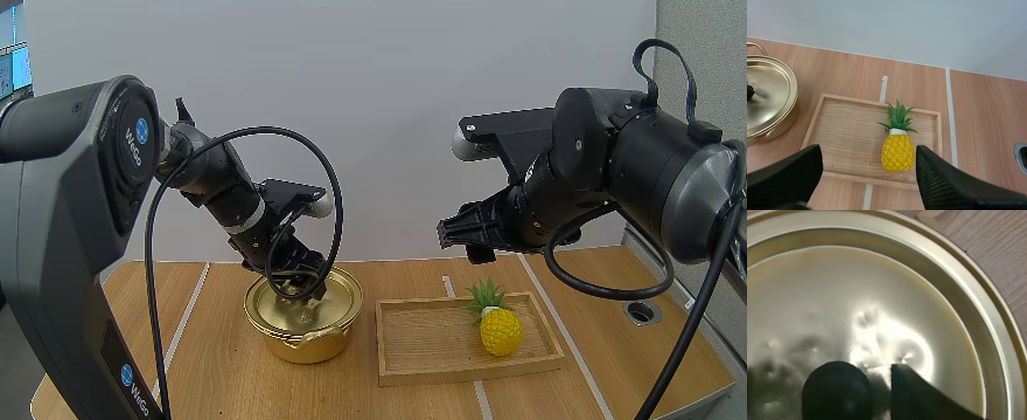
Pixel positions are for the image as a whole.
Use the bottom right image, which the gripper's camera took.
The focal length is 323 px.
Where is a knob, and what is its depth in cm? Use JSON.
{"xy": [836, 403], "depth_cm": 10.9}
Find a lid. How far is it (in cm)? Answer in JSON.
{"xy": [827, 291], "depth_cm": 13.9}
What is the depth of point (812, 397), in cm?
11.1
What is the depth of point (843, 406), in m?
0.109
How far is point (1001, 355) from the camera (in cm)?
13.8
